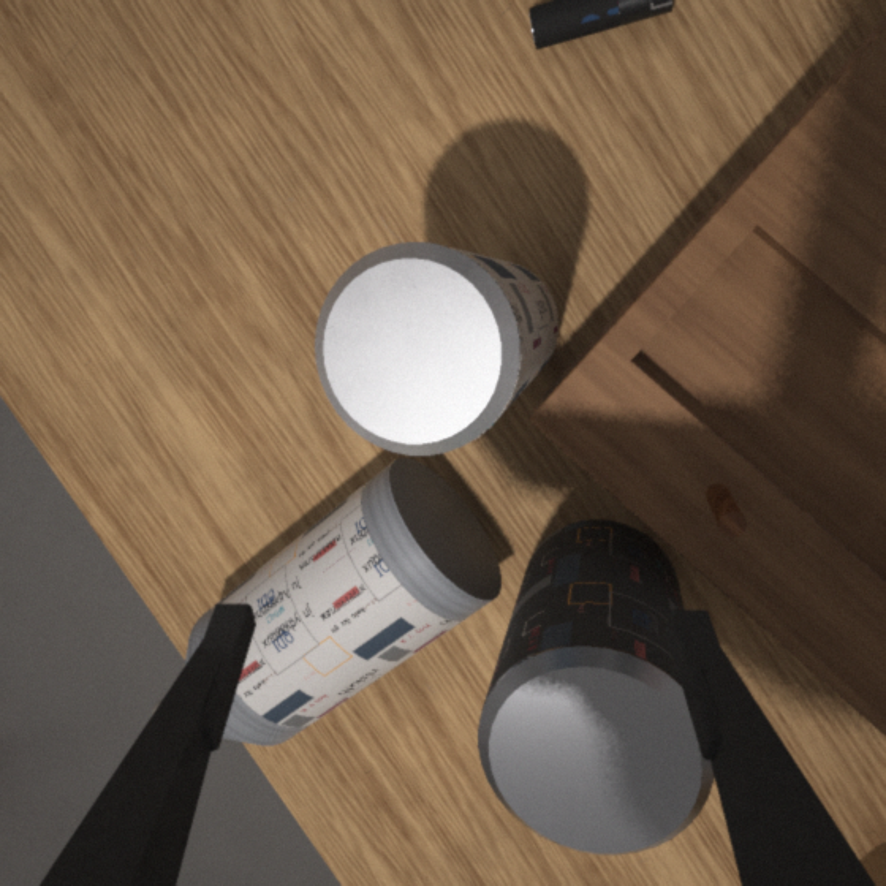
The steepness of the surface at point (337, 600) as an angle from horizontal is 11 deg.
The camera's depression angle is 72 deg.
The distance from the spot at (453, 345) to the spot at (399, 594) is 0.121 m.
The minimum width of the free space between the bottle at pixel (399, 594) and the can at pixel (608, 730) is 0.007 m.
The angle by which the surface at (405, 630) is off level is 34 deg.
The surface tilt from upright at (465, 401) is 90 deg.
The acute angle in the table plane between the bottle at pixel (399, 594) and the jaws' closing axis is 40 deg.
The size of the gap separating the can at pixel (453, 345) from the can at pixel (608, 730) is 0.064 m.
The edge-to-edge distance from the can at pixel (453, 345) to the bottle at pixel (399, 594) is 0.036 m.
